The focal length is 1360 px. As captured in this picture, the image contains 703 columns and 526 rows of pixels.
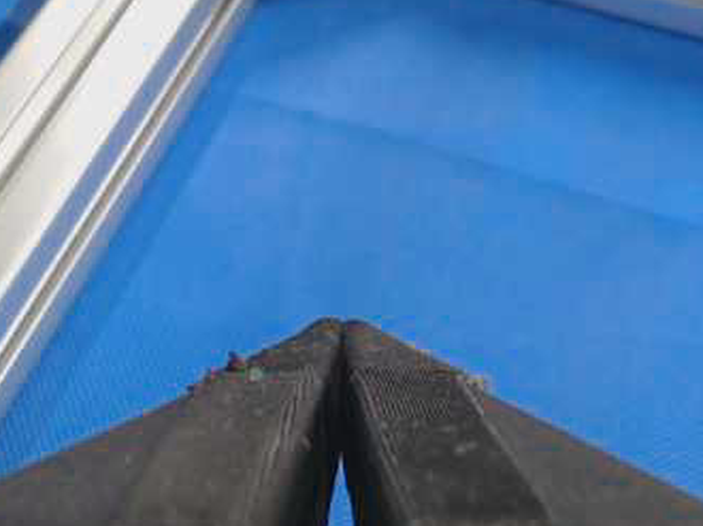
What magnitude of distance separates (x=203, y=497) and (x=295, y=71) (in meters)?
0.25

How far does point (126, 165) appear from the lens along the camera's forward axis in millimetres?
288

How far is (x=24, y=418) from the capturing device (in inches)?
10.06

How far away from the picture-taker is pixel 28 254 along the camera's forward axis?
0.25 metres

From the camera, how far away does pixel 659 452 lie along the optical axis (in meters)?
0.26

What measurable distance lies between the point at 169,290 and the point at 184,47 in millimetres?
60

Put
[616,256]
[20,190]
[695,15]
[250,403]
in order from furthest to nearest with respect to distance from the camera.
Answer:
[695,15]
[616,256]
[20,190]
[250,403]

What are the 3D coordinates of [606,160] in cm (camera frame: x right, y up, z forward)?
(5.8, 2.3, 31.0)

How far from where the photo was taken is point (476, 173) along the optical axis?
0.30m

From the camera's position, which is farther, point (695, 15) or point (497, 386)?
point (695, 15)

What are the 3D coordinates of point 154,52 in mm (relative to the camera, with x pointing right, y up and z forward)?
(-42, 45, 288)

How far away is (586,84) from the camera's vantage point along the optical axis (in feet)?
1.07

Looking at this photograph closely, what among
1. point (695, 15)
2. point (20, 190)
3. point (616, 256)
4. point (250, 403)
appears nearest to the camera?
point (250, 403)

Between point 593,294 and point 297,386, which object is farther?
point 593,294

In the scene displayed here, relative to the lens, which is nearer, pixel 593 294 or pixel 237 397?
pixel 237 397

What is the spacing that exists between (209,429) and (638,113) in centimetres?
23.7

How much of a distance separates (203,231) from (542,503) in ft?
0.70

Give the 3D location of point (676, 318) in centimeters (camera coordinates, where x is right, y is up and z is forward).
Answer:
(6.7, -1.1, 28.1)

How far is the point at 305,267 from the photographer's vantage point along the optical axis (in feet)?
0.93

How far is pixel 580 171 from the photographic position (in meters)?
0.31

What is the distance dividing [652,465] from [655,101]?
10.2 centimetres

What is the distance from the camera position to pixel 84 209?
26.8cm

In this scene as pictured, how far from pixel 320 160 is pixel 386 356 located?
0.578 feet
